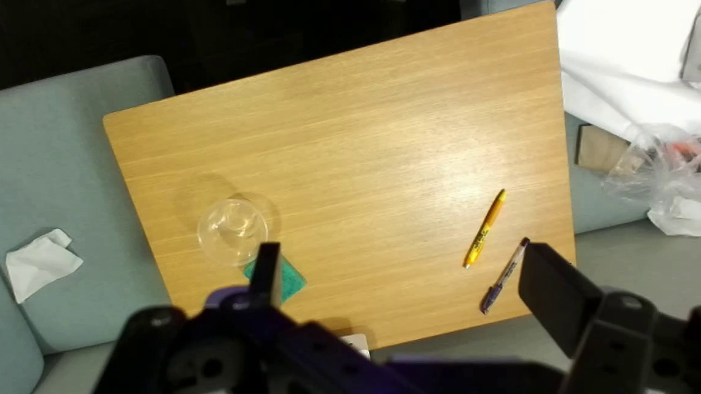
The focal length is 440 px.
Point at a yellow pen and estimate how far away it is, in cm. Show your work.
Location: (478, 243)
Opposite edges: (466, 268), (504, 191)
Size in pixels = √((504 - 466)² + (268 - 191)²) = 86 px
True size ≈ 13.3 cm
Depth = focal length × true size / size in pixels = 440 × 13.3 / 86 = 68.0 cm
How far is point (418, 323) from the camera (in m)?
0.746
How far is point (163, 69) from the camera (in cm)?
93.4
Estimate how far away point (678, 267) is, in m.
0.935
